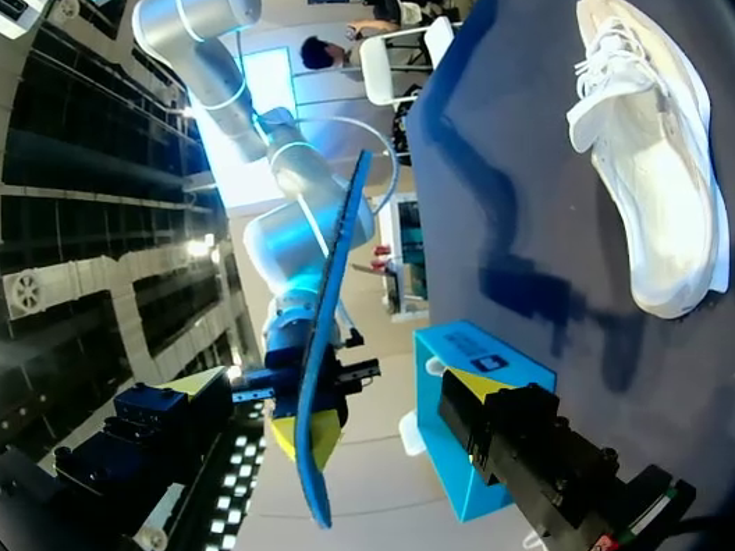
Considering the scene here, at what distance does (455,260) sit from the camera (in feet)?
2.438

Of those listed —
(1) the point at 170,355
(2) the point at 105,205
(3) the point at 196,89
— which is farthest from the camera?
(1) the point at 170,355

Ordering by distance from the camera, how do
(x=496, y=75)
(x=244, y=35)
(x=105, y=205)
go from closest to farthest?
(x=496, y=75) → (x=244, y=35) → (x=105, y=205)

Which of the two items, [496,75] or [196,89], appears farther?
[496,75]

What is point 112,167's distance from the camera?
2.993 m

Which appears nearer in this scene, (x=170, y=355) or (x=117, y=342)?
(x=117, y=342)

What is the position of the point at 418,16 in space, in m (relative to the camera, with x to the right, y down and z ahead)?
(0.387, -1.651, 1.325)

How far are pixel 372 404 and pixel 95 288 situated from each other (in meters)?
3.843

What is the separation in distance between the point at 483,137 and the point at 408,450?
5.672 ft

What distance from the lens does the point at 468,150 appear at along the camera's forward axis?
56.3 centimetres

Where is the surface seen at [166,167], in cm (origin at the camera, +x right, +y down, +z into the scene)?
(-368.6, -198.6, 425.0)

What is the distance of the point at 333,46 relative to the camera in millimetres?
1461

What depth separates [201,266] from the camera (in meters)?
5.271

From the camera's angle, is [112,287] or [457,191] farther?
[112,287]

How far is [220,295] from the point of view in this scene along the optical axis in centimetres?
573.5

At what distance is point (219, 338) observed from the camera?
18.162 ft

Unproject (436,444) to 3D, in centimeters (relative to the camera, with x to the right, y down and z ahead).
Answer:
(18.6, 43.4, 65.5)

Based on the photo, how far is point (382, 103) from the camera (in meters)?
1.399

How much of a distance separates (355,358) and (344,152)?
1870 millimetres

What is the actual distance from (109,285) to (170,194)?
2203 mm

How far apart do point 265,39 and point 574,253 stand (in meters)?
2.641

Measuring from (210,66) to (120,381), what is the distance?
4.580 meters

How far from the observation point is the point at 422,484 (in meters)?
1.680
